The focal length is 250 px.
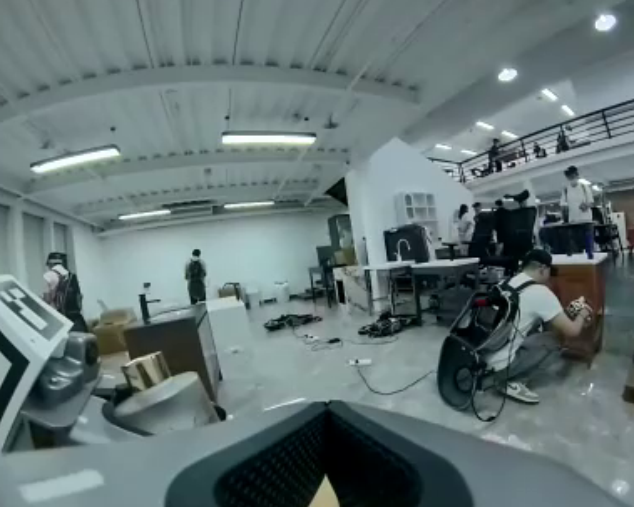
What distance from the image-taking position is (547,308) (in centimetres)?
101.1

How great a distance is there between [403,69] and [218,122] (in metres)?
2.223

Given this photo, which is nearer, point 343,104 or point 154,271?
point 343,104

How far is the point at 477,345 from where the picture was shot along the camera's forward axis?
118.7 cm

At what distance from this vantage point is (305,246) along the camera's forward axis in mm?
5303

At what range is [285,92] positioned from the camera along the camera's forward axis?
258.8 cm

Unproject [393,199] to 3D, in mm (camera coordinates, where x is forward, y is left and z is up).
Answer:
(4662, -1454, 1036)

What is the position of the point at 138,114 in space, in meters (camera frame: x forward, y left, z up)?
(2.325, 1.967, 1.565)

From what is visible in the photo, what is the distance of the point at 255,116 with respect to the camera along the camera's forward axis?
9.663ft

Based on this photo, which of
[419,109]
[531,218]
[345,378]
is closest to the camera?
[345,378]

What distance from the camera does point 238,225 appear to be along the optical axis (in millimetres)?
5065

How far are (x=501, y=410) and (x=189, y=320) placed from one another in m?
1.882

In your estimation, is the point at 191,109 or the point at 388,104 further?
the point at 388,104

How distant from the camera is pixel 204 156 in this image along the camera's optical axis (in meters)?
3.604

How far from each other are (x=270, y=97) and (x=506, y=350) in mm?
3139

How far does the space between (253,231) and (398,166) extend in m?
3.200

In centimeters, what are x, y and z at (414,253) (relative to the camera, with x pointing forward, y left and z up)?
(359.1, -143.7, 1.5)

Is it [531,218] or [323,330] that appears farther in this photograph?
[323,330]

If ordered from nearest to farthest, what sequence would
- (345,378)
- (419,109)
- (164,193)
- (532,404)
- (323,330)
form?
(532,404)
(345,378)
(419,109)
(323,330)
(164,193)

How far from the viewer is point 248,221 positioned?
511.4cm

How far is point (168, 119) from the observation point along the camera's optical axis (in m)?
2.586

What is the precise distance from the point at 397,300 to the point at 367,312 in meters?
0.639

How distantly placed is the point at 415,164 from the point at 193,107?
4211mm
